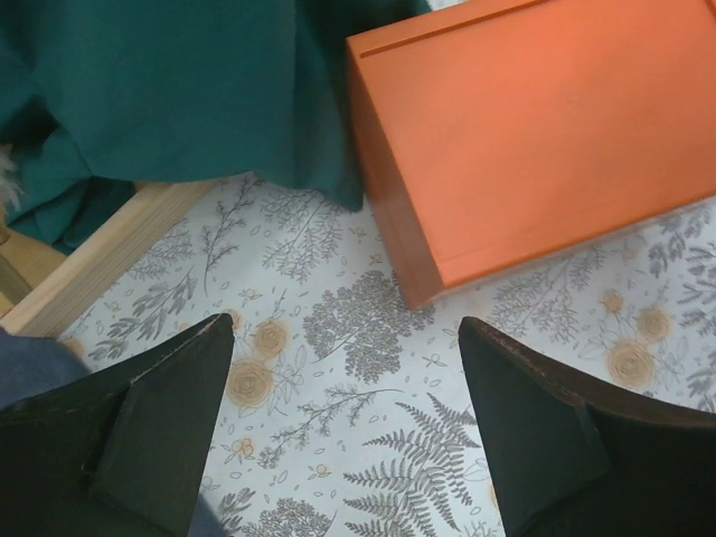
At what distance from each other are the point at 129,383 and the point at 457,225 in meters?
0.192

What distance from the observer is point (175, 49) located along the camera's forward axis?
203 millimetres

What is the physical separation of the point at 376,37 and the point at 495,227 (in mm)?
134

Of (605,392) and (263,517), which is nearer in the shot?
(605,392)

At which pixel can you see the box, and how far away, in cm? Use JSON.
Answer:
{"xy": [537, 134], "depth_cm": 25.3}

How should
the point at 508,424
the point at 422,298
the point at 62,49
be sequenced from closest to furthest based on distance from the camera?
the point at 508,424 → the point at 62,49 → the point at 422,298

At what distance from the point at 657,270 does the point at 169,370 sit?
0.428m

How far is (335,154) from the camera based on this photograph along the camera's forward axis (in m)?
0.330

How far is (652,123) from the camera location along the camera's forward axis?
0.254m

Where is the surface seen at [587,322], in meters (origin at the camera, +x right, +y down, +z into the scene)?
(0.207, 0.044, 0.378)

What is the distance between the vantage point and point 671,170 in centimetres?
24.8

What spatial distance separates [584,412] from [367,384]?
30.7 cm

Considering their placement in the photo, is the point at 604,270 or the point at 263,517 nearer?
the point at 263,517

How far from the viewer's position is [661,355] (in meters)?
0.373

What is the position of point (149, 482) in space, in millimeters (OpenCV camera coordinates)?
(-41, 43, 90)

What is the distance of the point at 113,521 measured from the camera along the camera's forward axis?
0.078 m

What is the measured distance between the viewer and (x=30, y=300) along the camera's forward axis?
0.331 meters

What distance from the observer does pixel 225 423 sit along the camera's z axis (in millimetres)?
364
